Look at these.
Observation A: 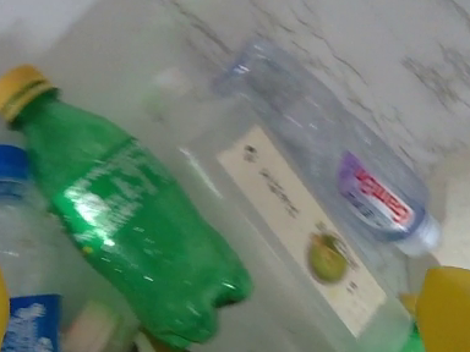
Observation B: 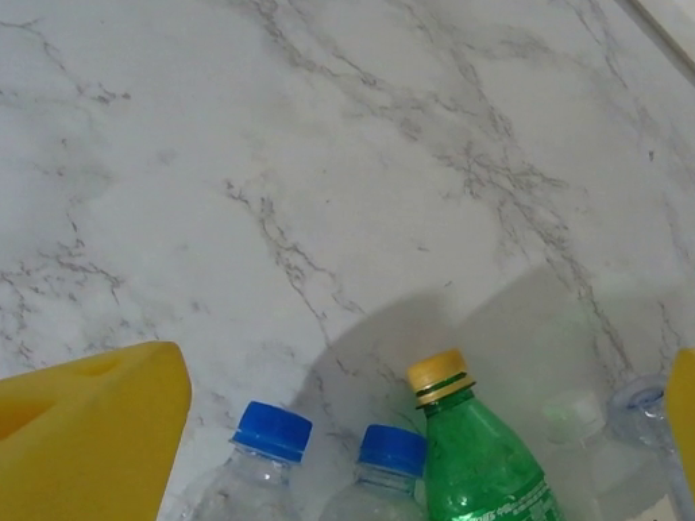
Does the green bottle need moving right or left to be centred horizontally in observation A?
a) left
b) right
b
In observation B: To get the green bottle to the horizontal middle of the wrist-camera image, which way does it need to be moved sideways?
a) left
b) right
a
